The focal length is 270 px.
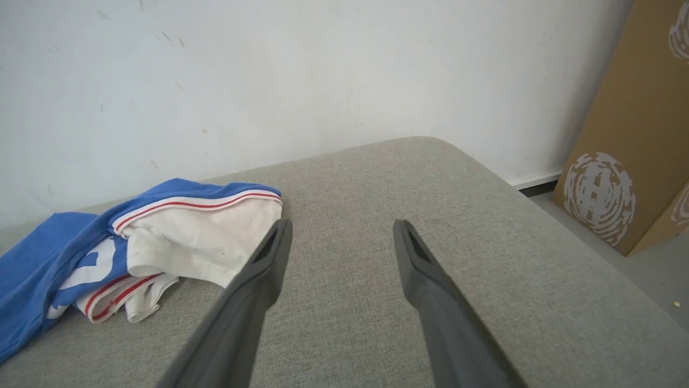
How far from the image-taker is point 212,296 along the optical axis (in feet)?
0.800

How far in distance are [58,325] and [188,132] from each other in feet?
1.223

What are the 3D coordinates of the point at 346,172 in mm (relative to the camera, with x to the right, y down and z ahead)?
(8, -32, 403)

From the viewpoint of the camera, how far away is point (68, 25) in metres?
0.381

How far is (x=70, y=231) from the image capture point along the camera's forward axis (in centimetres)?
27.7

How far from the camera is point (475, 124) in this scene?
627 millimetres

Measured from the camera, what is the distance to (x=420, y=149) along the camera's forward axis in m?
0.453

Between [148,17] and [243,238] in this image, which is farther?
[148,17]

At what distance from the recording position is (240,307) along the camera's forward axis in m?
0.071

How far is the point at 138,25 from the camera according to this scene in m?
0.401

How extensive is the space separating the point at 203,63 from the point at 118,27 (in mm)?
129

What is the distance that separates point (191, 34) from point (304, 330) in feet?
1.555

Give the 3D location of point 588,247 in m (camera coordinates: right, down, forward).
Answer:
(0.252, 0.055, 0.262)

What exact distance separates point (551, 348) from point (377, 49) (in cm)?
49.5

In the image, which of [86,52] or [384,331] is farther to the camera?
[86,52]

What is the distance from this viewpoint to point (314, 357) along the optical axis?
0.197 metres

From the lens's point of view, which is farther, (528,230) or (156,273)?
(528,230)

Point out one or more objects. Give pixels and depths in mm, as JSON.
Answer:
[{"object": "sleeve", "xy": [203, 243], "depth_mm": 246}, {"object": "brown cardboard box", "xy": [635, 134], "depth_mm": 531}]
